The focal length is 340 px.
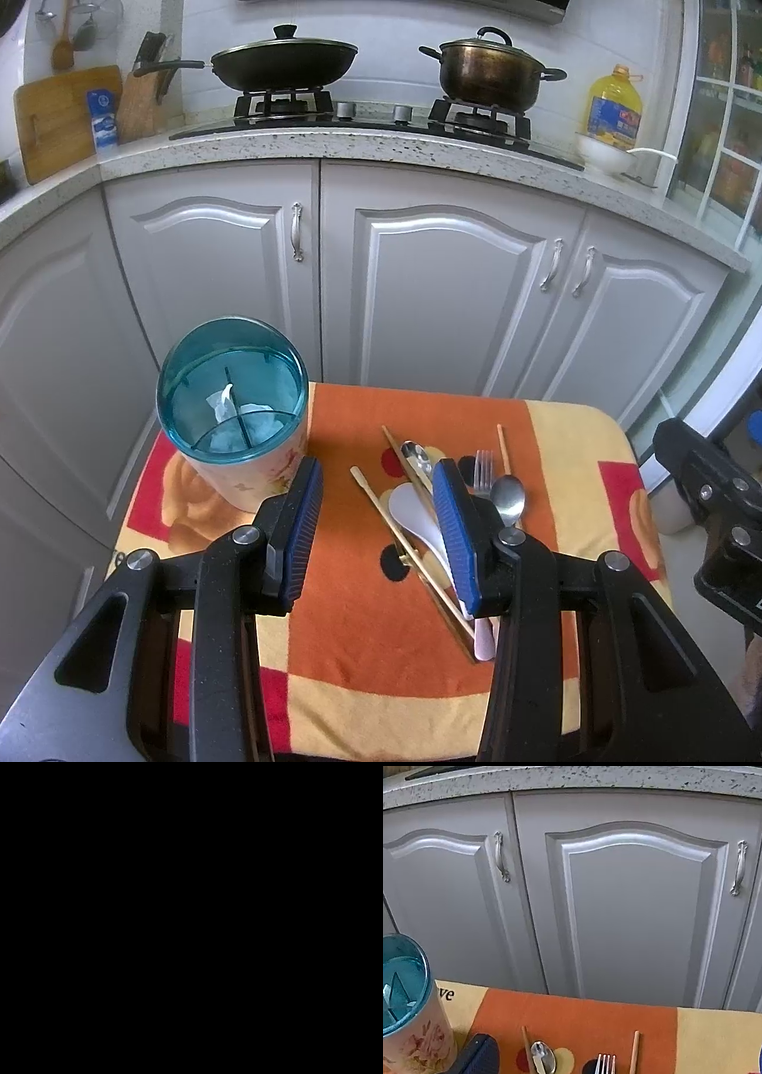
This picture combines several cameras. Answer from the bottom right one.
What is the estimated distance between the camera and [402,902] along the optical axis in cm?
83.1

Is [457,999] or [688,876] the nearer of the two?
[457,999]

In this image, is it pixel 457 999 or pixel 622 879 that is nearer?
pixel 457 999

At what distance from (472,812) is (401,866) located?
273 millimetres

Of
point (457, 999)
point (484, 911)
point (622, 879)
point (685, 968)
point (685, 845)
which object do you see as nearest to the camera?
point (457, 999)

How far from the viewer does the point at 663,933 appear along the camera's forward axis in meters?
0.670

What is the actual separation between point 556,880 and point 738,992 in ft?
1.586

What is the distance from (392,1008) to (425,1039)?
54mm

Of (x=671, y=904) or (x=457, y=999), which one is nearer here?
(x=457, y=999)

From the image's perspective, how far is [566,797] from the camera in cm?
56.3

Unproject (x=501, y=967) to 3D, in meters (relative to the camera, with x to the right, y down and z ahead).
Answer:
(-0.187, 0.121, 0.864)

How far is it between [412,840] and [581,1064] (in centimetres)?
62.0

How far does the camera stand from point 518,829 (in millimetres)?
624

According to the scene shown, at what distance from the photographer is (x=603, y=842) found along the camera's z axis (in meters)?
0.595

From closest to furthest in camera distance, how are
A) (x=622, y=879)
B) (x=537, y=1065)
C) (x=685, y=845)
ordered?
1. (x=537, y=1065)
2. (x=685, y=845)
3. (x=622, y=879)

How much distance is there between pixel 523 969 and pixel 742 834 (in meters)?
0.596

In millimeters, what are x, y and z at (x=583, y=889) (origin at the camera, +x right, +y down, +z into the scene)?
(21, -61, 662)

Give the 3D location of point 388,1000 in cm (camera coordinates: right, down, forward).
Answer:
(-20.8, 8.4, 33.1)

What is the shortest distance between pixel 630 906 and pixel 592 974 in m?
0.215

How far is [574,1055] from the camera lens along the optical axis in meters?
0.369

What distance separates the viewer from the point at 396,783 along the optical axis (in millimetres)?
702

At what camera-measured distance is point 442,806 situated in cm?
63.3

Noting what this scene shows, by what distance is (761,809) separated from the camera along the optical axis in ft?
1.551
